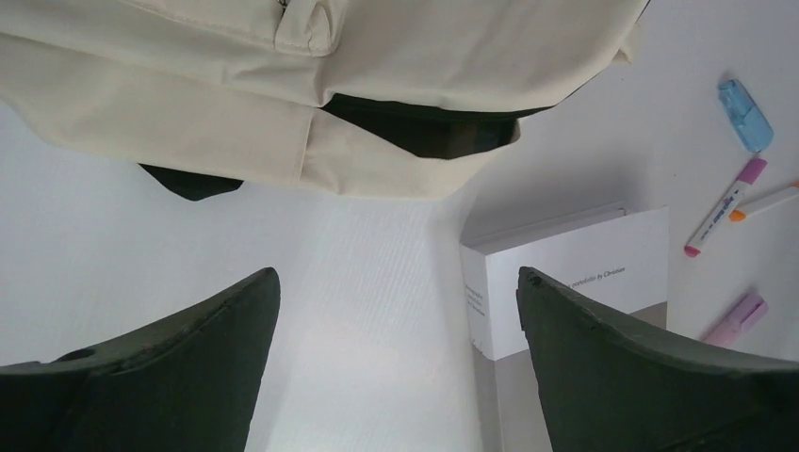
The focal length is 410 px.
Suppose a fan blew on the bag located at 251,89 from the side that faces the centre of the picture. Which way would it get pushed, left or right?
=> left
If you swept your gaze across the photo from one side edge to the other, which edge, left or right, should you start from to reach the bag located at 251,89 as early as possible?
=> left
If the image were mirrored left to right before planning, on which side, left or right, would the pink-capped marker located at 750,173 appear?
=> left
